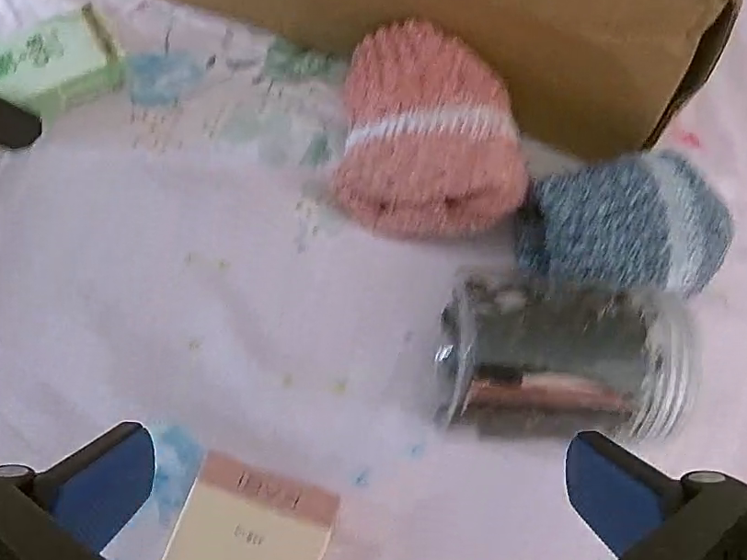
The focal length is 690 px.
### After rotating the picture half a turn, is the blue knit roll seen at column 626, row 222 on the left or right of the pink knit roll seen at column 431, row 133?
left

### Drawing a vertical divider line midway between the blue knit roll seen at column 626, row 222 and the pink knit roll seen at column 431, row 133, which side of it is the blue knit roll seen at column 626, row 222 on, left or right?
right

### If a loop walks image rows from top to bottom, which of the blue knit roll seen at column 626, row 222 or the pink knit roll seen at column 431, row 133 does it hit first?
the pink knit roll

